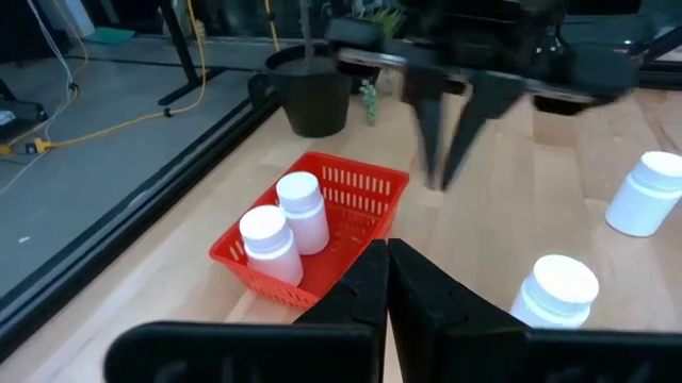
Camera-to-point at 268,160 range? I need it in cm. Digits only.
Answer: 45.2
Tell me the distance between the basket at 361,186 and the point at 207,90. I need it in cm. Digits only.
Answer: 273.1
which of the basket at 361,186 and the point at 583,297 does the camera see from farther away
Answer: basket at 361,186
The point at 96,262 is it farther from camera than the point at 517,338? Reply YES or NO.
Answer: YES
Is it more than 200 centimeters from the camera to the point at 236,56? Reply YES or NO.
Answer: YES
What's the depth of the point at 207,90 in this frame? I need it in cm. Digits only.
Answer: 270.9
